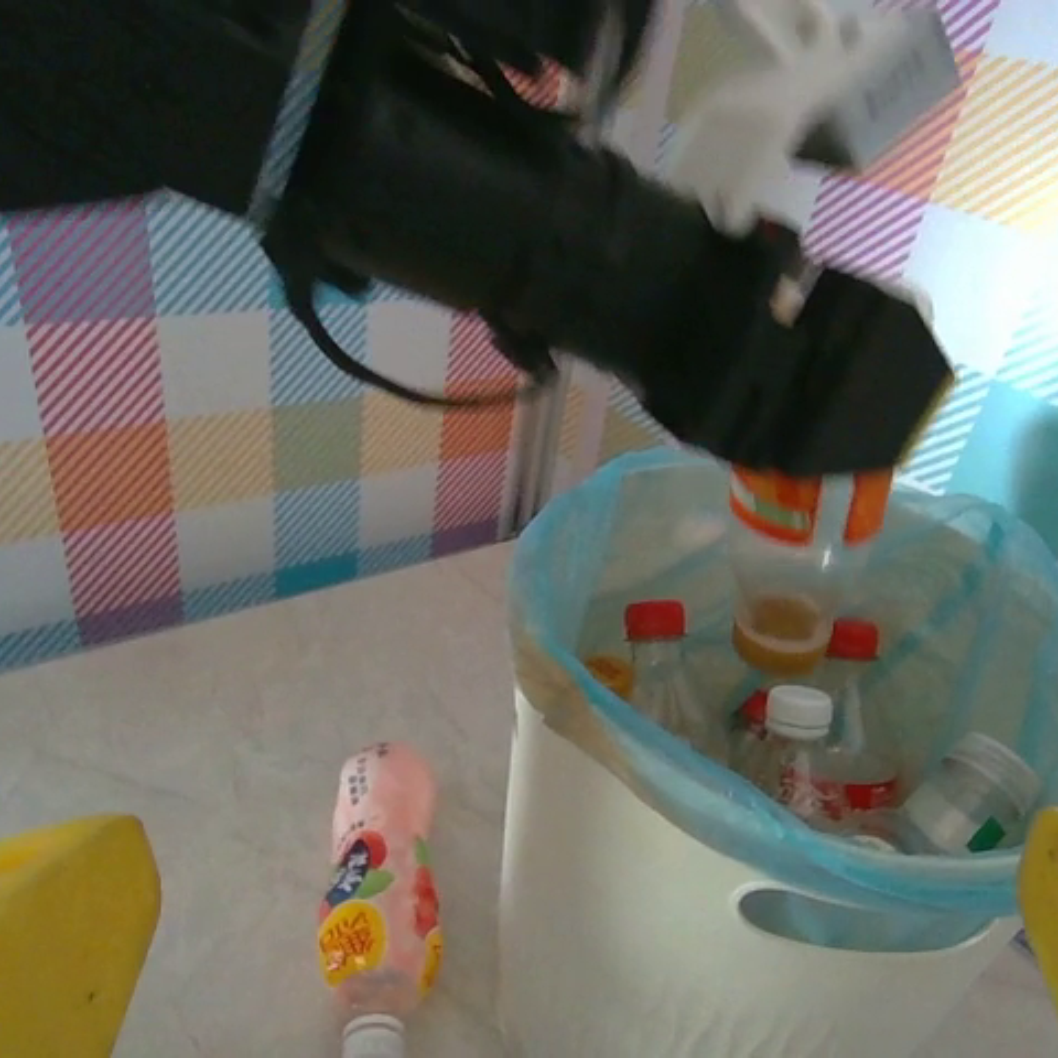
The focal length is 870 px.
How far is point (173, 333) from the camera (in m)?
0.665
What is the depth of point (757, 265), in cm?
23.2
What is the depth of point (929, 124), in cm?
55.4
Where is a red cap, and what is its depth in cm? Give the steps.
Pixel: (660, 618)
Edge pixels: (624, 620), (684, 620)
Span in pixels = 684 - 624 = 60 px
True span ≈ 3.0 cm
Distance = focal length * true span / span in pixels = 870 * 3.0 / 60 = 43.5 cm
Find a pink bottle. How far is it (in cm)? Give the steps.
Pixel: (380, 935)
Edge pixels: (325, 900), (437, 900)
Span in pixels = 437 - 325 = 112 px
True span ≈ 6.3 cm
Distance = focal length * true span / span in pixels = 870 * 6.3 / 112 = 48.9 cm
